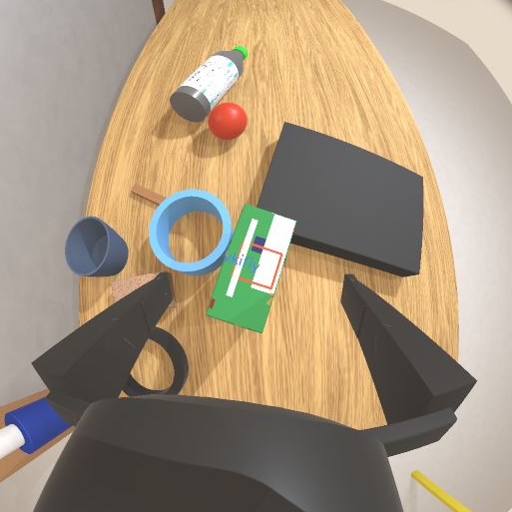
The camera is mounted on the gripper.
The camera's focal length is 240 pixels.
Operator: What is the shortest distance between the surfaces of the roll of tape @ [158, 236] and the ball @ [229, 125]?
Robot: 3.8 in.
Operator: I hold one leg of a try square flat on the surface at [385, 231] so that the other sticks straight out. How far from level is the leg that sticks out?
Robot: 90°.
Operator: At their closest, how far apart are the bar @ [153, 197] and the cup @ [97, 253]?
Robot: 2.4 in.
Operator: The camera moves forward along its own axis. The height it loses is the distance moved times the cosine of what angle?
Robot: 11°.
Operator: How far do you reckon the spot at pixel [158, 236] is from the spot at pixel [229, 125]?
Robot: 6.6 in.
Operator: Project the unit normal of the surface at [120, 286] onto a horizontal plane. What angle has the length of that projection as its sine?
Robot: 0°.
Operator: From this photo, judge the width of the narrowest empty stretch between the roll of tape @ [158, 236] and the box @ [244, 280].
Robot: 0.5 in.
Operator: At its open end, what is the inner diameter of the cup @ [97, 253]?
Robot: 2.6 in.
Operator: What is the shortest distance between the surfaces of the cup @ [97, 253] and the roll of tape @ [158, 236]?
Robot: 1.8 in.
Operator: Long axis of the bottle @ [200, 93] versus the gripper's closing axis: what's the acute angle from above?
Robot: 67°.
